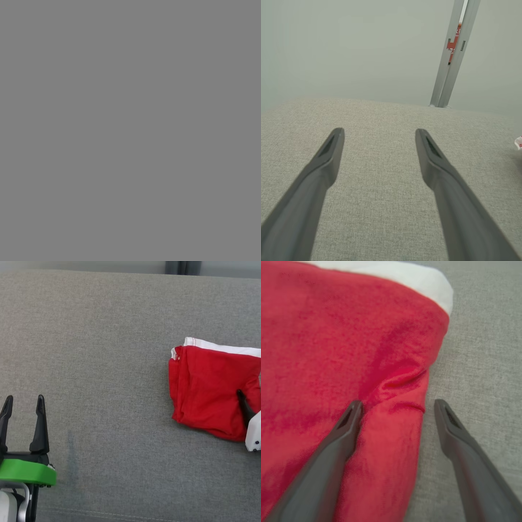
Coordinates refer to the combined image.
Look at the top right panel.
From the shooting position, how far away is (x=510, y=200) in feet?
0.78

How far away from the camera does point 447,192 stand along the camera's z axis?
0.07m

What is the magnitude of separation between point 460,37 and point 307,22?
55.5 cm

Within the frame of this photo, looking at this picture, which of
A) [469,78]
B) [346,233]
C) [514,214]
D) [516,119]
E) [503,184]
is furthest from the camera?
[469,78]

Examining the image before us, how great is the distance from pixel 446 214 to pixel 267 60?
869 mm

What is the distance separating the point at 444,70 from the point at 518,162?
0.49 metres

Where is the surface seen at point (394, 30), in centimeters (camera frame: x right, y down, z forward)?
(1.3, -35.8, 62.5)

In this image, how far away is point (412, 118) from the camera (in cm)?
38.4

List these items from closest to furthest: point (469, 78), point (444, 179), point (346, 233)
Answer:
point (444, 179)
point (346, 233)
point (469, 78)

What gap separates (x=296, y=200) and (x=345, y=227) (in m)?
0.15

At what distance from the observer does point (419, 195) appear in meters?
0.23

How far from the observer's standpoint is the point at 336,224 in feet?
0.62

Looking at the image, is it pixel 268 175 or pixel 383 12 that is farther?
pixel 383 12

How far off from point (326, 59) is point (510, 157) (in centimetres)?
67.0

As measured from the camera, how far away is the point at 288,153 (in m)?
0.26

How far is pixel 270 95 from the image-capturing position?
0.76 meters

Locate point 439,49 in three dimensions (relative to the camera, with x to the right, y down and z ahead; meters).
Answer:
(0.178, -0.301, 0.659)

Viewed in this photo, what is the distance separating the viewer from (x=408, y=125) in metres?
0.36

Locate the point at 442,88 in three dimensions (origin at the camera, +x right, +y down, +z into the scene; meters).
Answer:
(0.208, -0.173, 0.745)

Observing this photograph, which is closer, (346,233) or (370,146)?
(346,233)

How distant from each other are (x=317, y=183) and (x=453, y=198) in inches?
2.05

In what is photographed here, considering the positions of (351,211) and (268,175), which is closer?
(351,211)

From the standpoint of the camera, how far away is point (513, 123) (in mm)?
426
